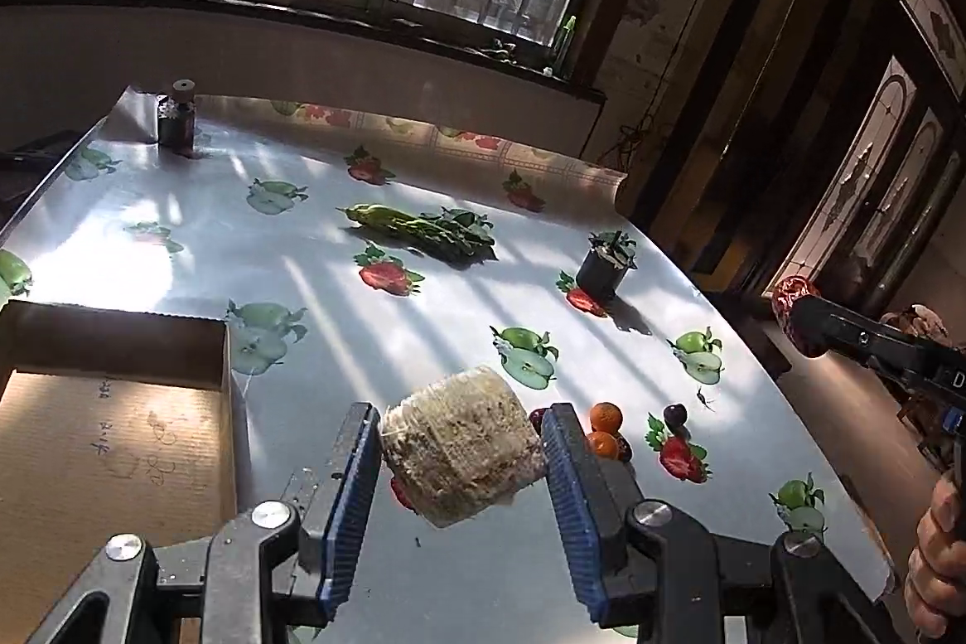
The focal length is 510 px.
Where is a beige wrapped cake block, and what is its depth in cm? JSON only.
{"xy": [459, 450], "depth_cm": 10.3}
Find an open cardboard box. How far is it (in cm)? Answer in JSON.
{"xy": [90, 462], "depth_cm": 26.4}
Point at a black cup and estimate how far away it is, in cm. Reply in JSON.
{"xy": [606, 272], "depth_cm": 65.6}
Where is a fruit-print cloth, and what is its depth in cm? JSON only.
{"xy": [314, 305], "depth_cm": 48.3}
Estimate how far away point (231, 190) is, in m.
0.598
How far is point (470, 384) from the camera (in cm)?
11.3
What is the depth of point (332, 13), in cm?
126.6
